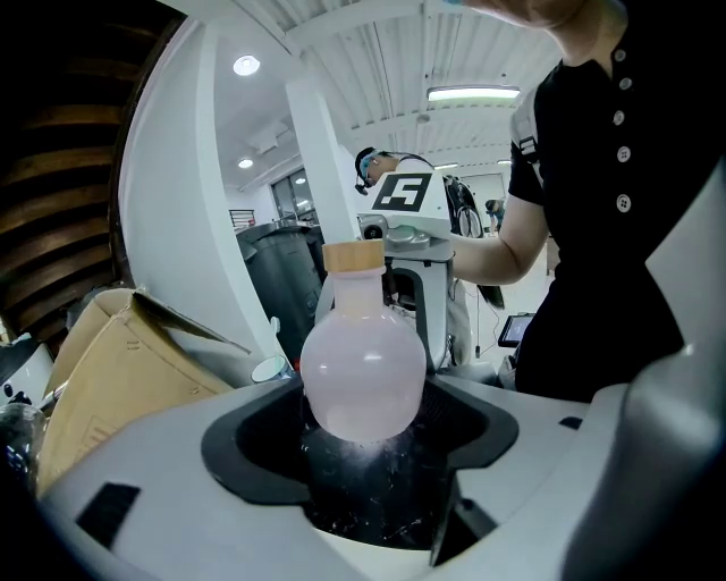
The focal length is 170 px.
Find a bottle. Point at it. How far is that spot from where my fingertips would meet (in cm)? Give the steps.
Where the fingertips would meet: pixel (376, 369), depth ≈ 11.0 cm
Bottle: pixel (364, 364), depth ≈ 6.2 cm
Forward = object depth - fingertip depth = 6.2 - 11.0 = -4.8 cm
Right of the fingertips ≈ -0.8 cm
Down from the fingertips ≈ -2.5 cm
Distance = √(forward² + right² + down²) = √((-4.8)² + (-0.8)² + (-2.5)²) = 5.5 cm
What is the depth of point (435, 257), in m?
0.143
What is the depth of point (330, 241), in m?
1.266
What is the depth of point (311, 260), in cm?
116.7
